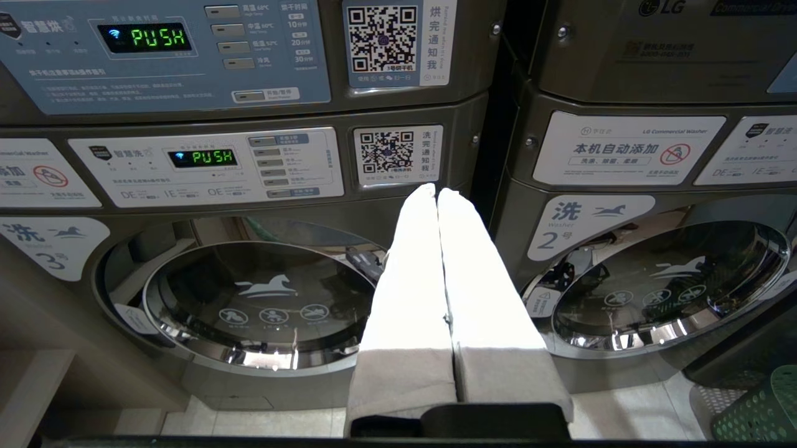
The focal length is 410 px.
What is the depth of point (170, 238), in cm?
57.7
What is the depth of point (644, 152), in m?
0.485
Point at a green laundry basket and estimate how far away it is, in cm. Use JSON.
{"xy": [759, 419], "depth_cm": 95.3}
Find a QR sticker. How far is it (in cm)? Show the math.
Position in the image: (383, 25)
Endpoints: (348, 39), (416, 39)
Size in the image = 416 − 348 = 68 px
Physical size ≈ 6.2 cm
Depth = focal length × physical size ÷ size in the image = 410 × 6.2 ÷ 68 = 37.4 cm
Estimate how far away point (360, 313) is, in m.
0.782
